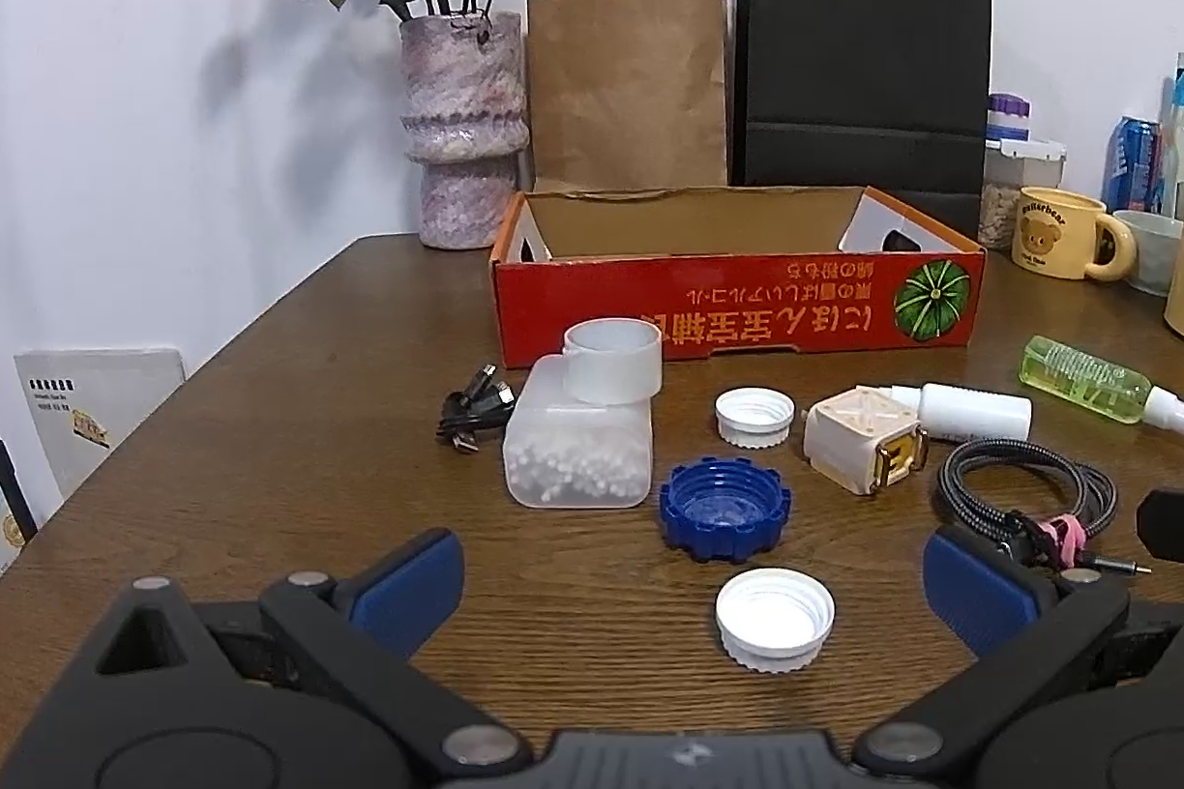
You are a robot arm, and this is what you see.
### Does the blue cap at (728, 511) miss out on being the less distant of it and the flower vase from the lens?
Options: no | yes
no

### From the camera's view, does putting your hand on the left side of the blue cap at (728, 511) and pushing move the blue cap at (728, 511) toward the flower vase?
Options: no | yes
no

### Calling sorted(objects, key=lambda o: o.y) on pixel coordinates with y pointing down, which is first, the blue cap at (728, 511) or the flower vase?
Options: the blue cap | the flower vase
the flower vase

